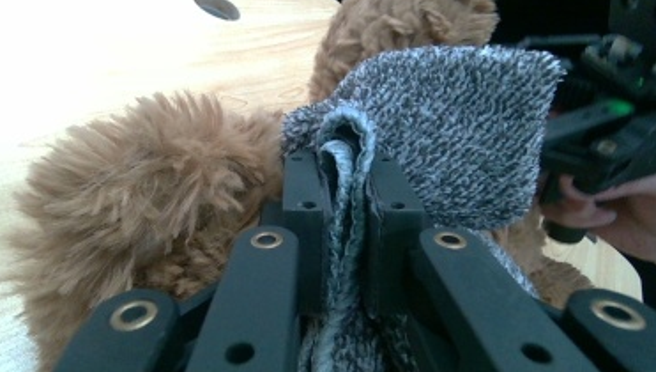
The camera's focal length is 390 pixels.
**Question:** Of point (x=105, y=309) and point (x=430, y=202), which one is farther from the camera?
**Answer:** point (x=430, y=202)

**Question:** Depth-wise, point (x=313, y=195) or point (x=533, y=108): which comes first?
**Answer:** point (x=313, y=195)

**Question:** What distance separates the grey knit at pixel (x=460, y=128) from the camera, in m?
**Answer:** 0.121 m

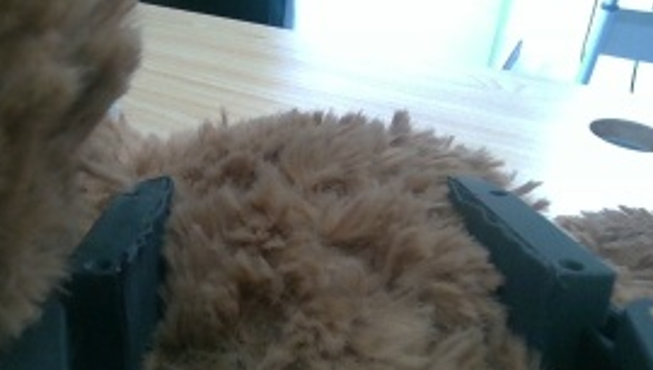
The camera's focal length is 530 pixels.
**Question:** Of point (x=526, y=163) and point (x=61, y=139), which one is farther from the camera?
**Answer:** point (x=526, y=163)

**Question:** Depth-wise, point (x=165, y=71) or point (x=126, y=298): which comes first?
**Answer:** point (x=126, y=298)

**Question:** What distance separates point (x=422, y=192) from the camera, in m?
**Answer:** 0.107 m

